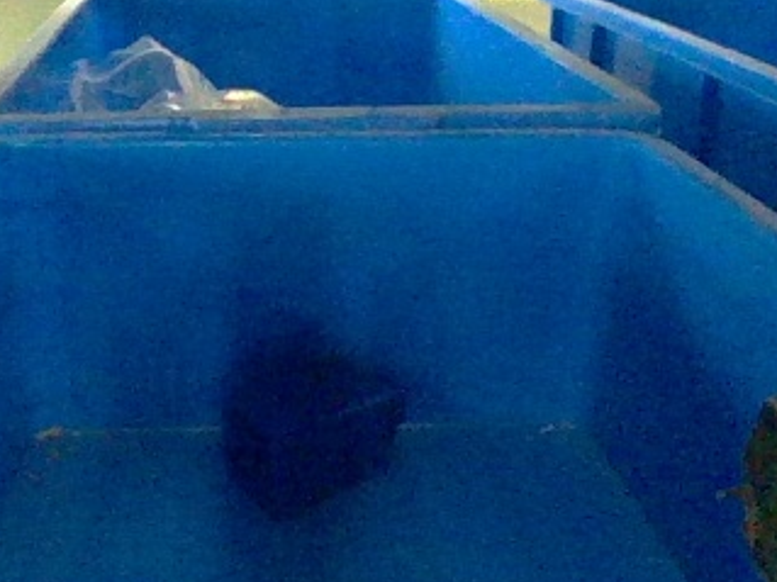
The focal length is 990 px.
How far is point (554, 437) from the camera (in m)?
0.487
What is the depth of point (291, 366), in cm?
49.0
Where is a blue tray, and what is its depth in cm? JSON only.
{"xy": [588, 317], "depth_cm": 47.2}
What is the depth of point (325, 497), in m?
0.454
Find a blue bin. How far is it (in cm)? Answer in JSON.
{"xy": [500, 79], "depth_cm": 70.2}
